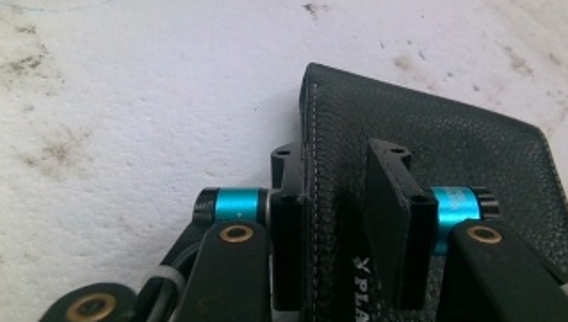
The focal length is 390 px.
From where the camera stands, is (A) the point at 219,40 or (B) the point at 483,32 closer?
(A) the point at 219,40

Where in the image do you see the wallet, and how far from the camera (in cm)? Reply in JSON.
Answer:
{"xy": [460, 144], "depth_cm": 14.1}

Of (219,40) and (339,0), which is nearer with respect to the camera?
(219,40)

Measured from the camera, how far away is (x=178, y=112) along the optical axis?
5.34 inches

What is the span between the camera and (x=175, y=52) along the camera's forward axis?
15.1 centimetres

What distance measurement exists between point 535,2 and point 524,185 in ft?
0.580

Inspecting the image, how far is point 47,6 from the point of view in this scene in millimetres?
149

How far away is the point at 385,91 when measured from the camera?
14.8 centimetres

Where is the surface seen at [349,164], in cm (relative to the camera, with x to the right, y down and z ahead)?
(2.0, 0.1, 11.5)

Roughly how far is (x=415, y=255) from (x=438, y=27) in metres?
0.165

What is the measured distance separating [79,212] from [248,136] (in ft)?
0.187

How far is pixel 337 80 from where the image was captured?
0.143 meters

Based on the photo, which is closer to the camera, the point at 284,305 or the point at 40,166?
the point at 284,305

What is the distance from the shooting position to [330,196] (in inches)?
4.09

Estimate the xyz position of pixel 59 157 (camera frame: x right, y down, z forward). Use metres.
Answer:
(-0.066, -0.001, 0.117)

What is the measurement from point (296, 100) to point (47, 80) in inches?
3.35

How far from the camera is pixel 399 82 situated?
0.171 m

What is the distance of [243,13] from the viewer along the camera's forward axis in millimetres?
173
